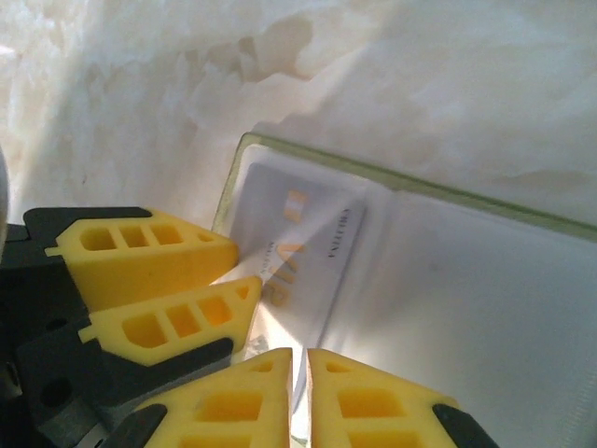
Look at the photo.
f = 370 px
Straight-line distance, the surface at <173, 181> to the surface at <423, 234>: 12.7 cm.
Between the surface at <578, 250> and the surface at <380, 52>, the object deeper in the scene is the surface at <380, 52>.
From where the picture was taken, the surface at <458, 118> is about 11.4 cm away.
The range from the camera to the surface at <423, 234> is 11.6 cm.
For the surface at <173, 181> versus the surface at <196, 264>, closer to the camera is the surface at <196, 264>.
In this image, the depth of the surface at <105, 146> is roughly 22.2 cm.
